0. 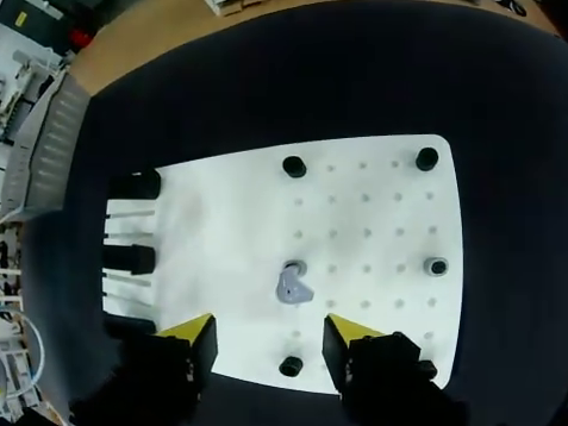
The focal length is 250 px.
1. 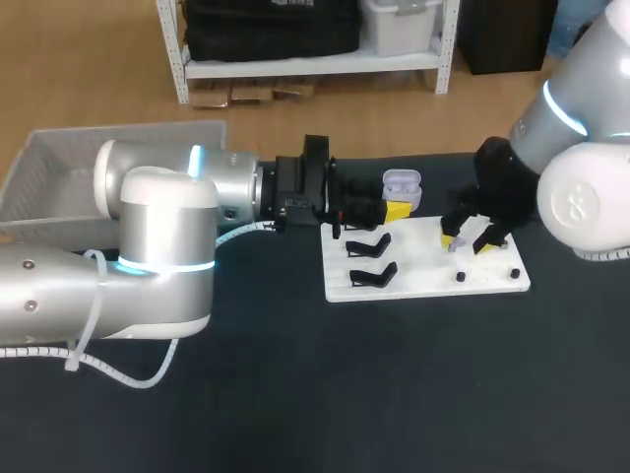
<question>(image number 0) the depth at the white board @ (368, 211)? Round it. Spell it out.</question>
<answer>fourteen centimetres</answer>
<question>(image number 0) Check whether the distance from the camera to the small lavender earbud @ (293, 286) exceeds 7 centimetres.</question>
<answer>yes</answer>
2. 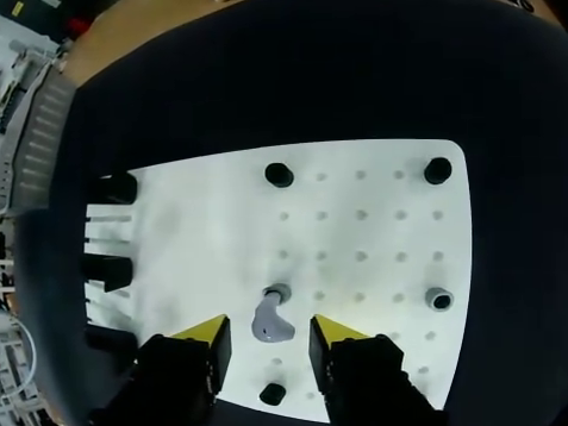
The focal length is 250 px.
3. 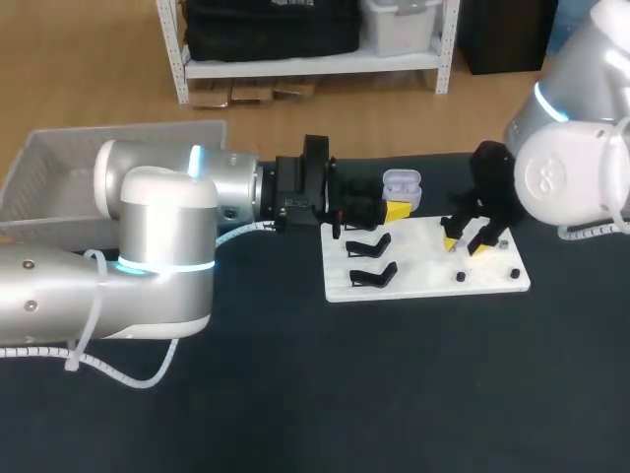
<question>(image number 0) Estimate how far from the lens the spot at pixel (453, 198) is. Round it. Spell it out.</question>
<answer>thirteen centimetres</answer>
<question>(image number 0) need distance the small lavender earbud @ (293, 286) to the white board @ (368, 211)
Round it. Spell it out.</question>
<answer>six centimetres</answer>
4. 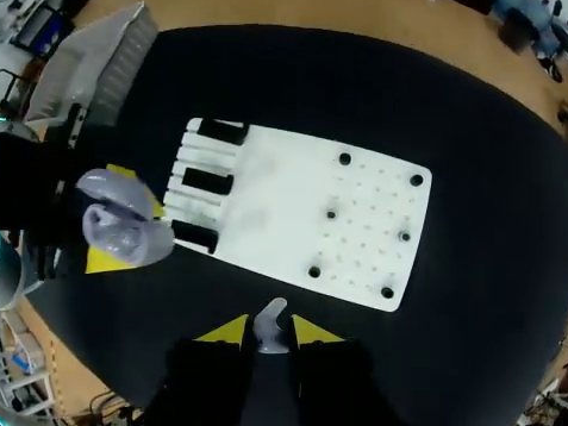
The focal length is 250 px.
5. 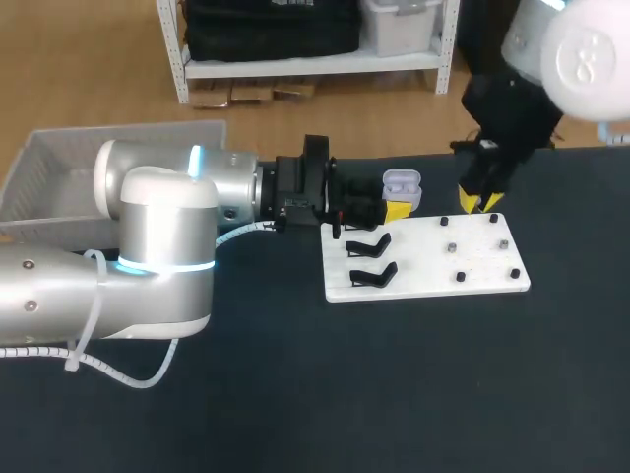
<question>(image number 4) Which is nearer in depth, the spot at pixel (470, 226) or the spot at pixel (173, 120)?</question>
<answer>the spot at pixel (470, 226)</answer>
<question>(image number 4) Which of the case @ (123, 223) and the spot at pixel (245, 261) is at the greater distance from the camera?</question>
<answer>the spot at pixel (245, 261)</answer>
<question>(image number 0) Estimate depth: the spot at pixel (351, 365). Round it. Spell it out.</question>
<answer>eight centimetres</answer>
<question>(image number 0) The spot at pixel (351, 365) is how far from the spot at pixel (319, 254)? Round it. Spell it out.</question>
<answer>seven centimetres</answer>
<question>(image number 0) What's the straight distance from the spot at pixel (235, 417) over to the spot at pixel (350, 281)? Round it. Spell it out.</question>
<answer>fourteen centimetres</answer>
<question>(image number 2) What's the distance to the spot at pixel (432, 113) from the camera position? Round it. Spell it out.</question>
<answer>twelve centimetres</answer>
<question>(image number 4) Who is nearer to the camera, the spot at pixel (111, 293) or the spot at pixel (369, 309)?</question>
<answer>the spot at pixel (369, 309)</answer>
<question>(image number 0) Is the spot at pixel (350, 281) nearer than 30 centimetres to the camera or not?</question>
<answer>yes</answer>
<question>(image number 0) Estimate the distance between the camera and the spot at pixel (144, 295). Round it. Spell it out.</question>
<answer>eighteen centimetres</answer>
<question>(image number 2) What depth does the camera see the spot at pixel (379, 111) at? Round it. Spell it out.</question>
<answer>thirteen centimetres</answer>
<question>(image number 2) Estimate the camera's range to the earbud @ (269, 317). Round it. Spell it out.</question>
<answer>ten centimetres</answer>
